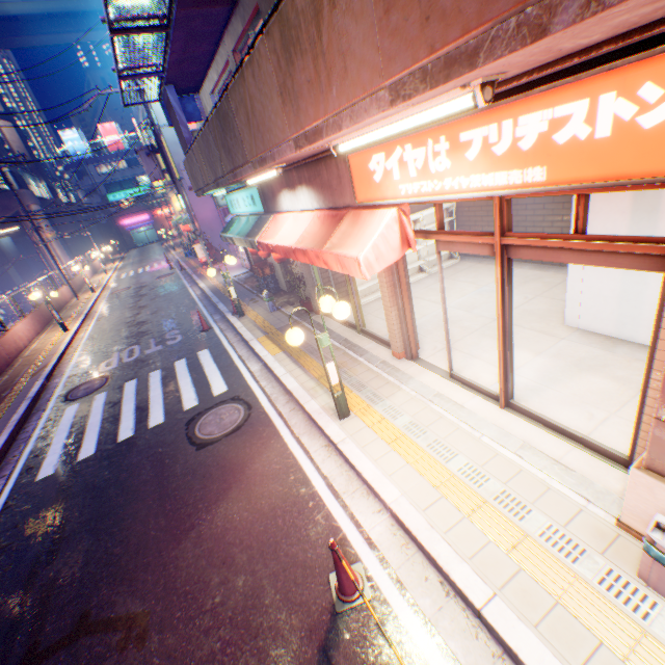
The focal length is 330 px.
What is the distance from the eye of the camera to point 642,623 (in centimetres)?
274

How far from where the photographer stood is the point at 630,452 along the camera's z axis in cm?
377

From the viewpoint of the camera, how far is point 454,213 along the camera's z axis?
11.6 metres

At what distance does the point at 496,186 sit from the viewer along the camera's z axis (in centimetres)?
320

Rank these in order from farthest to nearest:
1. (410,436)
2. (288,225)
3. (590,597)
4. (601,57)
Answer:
(288,225) → (410,436) → (590,597) → (601,57)

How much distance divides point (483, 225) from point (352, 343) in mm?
6376

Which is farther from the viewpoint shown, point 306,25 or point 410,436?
point 410,436

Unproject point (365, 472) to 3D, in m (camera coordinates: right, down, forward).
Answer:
(0.47, 1.99, 4.74)

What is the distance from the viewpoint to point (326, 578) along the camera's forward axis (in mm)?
3822

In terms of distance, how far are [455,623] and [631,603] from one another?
150cm

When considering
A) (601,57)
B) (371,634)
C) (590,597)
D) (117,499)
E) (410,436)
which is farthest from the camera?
(117,499)

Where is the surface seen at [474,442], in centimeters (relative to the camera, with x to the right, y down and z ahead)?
(203, 157, 475)

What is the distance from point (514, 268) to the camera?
10.0m

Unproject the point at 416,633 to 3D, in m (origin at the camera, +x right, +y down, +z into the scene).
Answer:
(0.80, 2.89, 3.20)

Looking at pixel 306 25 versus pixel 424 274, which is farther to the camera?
pixel 424 274

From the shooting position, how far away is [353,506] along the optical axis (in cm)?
453

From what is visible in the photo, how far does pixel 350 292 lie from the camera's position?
8.16 metres

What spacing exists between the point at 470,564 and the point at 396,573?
2.65ft

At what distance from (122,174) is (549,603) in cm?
7620

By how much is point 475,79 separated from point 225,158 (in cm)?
612

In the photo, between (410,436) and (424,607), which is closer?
(424,607)

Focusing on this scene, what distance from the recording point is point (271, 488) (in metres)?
5.14

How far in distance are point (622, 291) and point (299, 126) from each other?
19.0 feet
